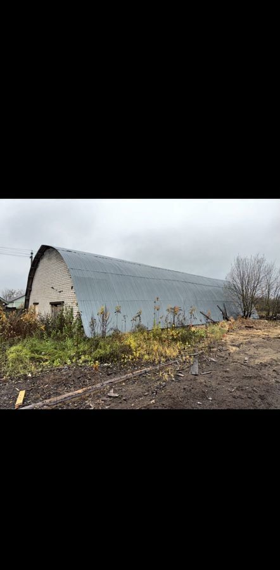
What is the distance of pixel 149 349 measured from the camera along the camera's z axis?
212 inches

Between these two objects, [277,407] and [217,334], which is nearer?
[277,407]

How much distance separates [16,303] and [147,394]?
2706 centimetres

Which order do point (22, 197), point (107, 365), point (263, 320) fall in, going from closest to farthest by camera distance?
point (22, 197), point (107, 365), point (263, 320)

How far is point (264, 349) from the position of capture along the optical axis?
634 cm

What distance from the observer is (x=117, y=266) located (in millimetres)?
9945

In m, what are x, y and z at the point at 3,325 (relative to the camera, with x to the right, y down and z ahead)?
(-3.80, 1.14, 6.23)

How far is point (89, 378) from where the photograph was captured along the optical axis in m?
3.86

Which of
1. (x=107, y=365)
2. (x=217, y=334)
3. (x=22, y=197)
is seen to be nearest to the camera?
(x=22, y=197)

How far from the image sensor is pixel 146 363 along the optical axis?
4.73m

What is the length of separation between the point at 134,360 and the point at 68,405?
203 centimetres

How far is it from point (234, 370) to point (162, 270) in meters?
8.82

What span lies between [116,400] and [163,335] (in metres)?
3.61

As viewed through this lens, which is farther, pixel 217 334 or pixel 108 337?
pixel 217 334

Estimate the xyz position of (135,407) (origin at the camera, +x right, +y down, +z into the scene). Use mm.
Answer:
(-59, 1525, 2789)

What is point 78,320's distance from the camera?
7078 mm

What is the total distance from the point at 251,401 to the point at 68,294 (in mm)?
7149

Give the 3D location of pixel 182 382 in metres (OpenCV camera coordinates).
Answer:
(0.69, 1.58, 3.65)

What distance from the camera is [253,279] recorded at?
13.1 meters

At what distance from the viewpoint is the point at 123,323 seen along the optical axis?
25.2 feet

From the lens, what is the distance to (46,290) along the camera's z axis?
10461mm

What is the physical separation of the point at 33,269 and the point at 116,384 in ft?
32.0

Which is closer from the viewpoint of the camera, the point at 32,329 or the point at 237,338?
the point at 32,329
